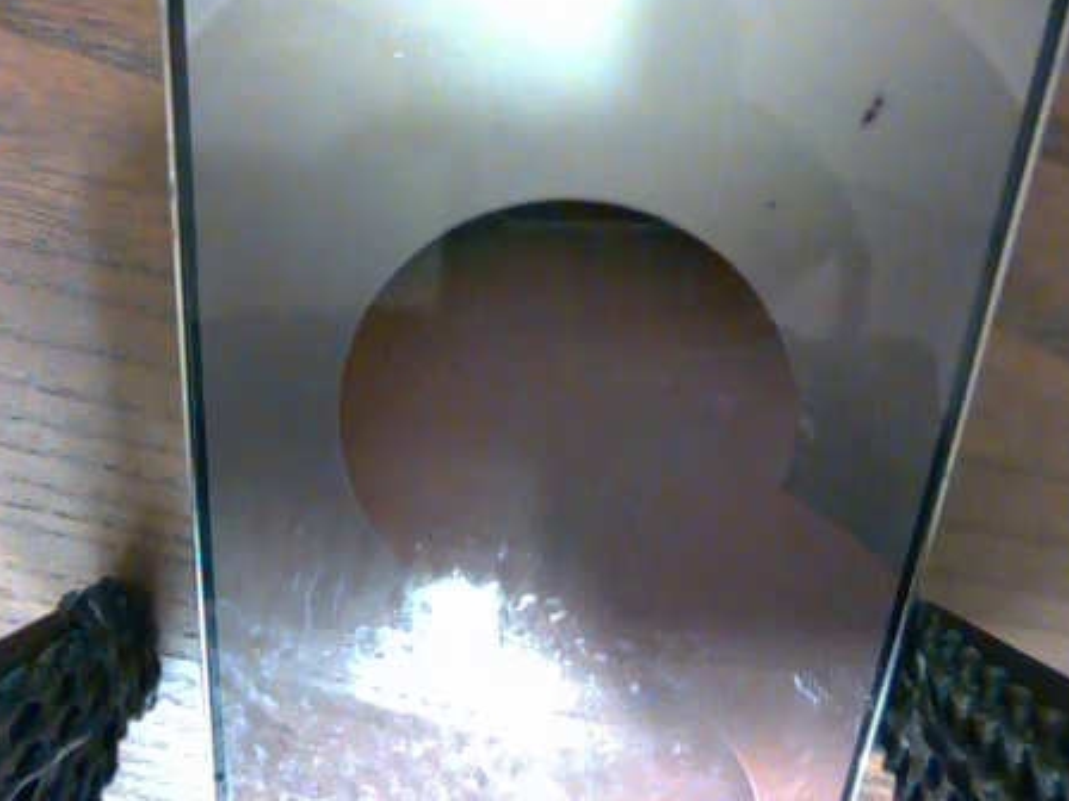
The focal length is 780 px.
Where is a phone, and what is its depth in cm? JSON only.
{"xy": [600, 182], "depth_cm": 7.5}
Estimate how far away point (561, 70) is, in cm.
7.2
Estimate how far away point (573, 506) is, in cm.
8.8
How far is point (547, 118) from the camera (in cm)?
7.3
